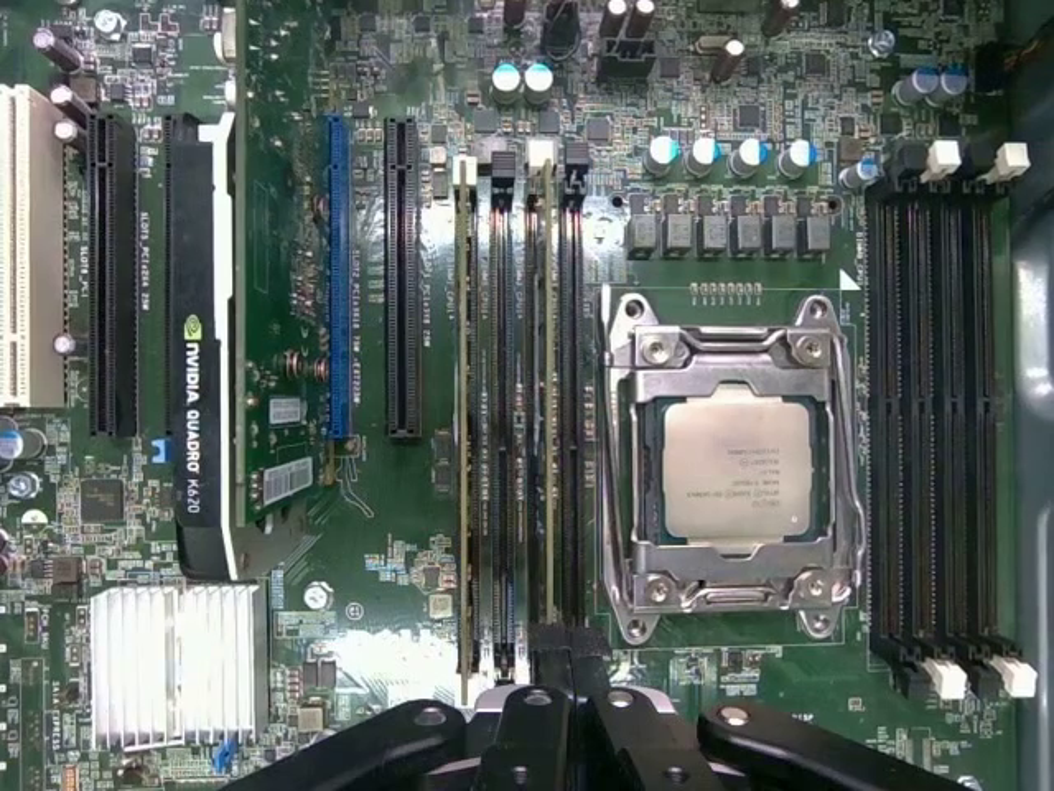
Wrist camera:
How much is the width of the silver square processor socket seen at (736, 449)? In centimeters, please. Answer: Just about 4.4 cm.
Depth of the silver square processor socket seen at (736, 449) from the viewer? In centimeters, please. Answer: I'd estimate 18.8 cm.
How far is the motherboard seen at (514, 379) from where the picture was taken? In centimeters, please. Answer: 19.0 cm.
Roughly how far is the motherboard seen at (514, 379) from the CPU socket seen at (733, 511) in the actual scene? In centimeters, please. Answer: 7.4 cm
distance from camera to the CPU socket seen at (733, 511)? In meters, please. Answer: Depth: 0.188 m.
